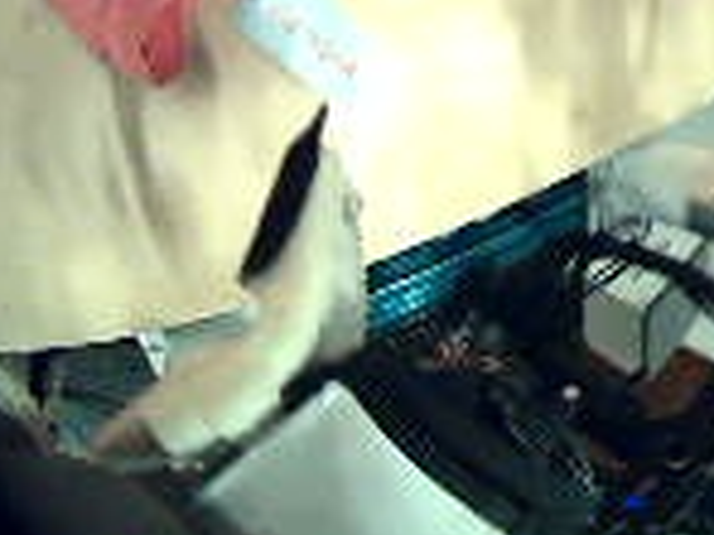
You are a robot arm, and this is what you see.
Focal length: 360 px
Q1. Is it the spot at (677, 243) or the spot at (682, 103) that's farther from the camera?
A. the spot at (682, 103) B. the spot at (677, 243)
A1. B. the spot at (677, 243)

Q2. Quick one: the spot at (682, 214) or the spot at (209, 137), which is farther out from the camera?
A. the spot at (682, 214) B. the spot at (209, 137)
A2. A. the spot at (682, 214)

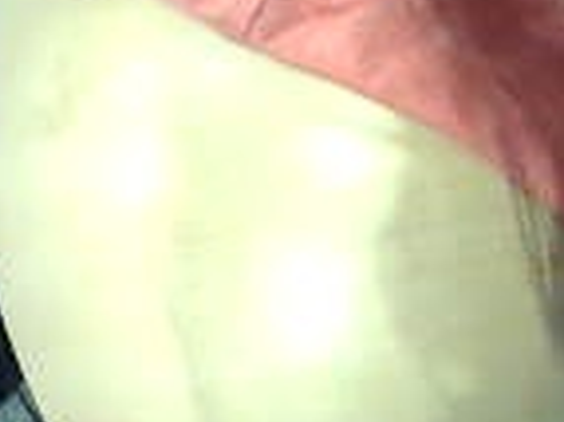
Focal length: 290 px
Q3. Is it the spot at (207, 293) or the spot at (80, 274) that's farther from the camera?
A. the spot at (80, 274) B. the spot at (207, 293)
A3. A. the spot at (80, 274)

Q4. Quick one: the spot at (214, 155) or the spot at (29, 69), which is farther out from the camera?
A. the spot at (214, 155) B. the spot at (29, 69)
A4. B. the spot at (29, 69)

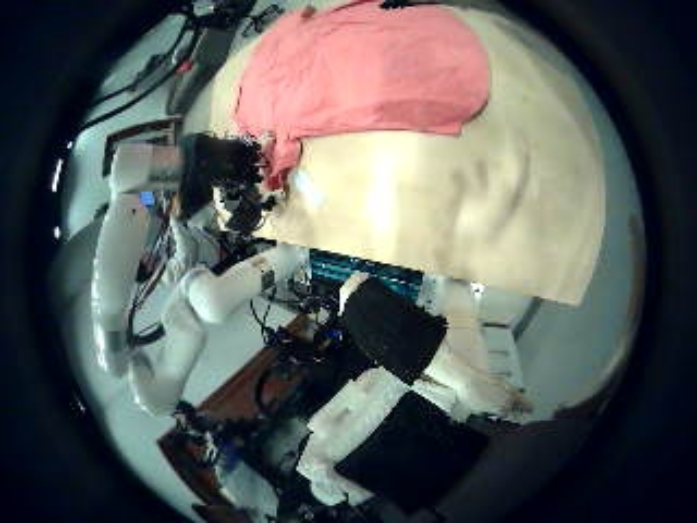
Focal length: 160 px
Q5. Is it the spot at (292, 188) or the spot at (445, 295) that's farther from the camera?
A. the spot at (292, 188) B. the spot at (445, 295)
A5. A. the spot at (292, 188)

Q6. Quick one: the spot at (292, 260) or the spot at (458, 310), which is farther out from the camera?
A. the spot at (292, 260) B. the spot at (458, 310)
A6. A. the spot at (292, 260)

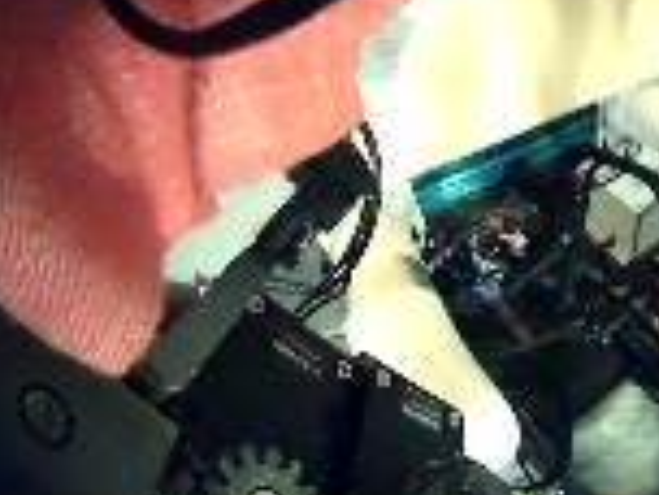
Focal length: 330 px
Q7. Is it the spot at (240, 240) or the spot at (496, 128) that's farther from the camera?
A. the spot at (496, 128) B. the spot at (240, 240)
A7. B. the spot at (240, 240)

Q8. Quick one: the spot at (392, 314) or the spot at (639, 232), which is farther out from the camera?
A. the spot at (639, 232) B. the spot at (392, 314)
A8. A. the spot at (639, 232)

